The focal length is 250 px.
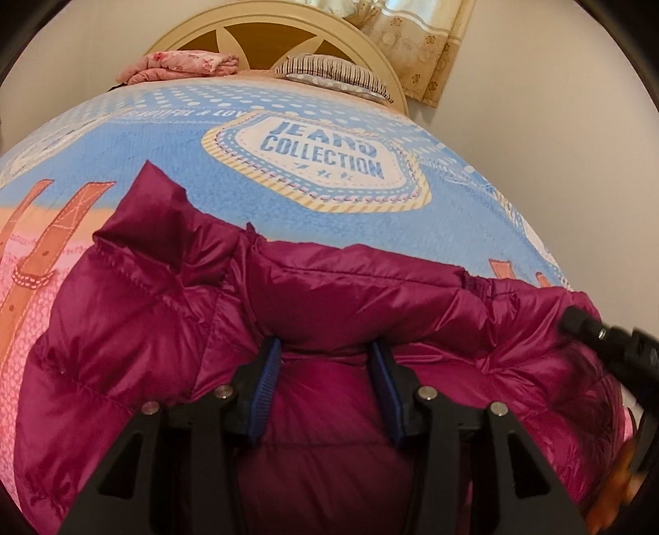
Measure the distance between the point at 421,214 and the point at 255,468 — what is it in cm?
28.1

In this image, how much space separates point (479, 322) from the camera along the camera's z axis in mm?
109

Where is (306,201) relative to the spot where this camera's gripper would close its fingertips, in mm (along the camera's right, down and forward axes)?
(-13, -105, 87)

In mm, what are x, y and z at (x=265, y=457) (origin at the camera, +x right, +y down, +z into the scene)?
(-19, 61, 70)

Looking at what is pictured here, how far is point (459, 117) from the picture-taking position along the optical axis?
1.314 metres

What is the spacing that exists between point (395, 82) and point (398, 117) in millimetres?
691

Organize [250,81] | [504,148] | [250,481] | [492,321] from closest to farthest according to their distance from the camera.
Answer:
[250,481]
[492,321]
[250,81]
[504,148]

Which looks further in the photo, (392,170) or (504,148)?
(504,148)

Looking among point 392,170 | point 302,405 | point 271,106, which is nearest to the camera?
point 302,405

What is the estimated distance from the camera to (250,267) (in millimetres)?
107

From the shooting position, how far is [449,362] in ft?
0.373

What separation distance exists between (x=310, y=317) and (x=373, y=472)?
67 mm

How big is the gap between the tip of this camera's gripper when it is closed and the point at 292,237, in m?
0.086

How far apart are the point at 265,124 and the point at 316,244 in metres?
0.330

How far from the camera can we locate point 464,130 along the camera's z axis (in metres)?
1.383

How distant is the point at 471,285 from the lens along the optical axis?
121mm

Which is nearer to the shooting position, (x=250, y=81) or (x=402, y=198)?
(x=402, y=198)

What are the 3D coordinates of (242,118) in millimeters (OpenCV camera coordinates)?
(-129, -269, 341)

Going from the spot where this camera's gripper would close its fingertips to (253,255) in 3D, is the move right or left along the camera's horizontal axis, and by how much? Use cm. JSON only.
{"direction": "left", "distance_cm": 2.9}

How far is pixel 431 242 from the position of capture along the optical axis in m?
0.233

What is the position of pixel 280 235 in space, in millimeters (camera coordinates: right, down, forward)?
(-29, -33, 179)

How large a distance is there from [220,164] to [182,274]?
16.6cm

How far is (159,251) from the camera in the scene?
105mm

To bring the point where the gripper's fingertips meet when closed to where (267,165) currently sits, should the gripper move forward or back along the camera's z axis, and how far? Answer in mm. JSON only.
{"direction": "forward", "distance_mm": 115}

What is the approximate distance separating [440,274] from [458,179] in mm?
428

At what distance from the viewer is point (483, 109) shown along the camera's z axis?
121.7cm

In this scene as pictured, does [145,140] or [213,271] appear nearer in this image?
[213,271]
